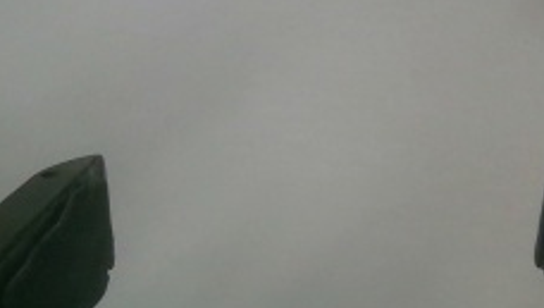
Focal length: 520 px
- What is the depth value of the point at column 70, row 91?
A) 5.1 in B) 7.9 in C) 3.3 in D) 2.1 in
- B
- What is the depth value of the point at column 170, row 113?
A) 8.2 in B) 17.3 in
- A
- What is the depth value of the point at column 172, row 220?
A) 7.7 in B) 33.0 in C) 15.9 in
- A
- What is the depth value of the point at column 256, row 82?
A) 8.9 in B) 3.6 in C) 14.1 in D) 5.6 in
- A
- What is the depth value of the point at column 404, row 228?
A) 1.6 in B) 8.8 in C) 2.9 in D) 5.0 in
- B
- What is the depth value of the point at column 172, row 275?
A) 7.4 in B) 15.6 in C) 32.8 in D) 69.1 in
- A
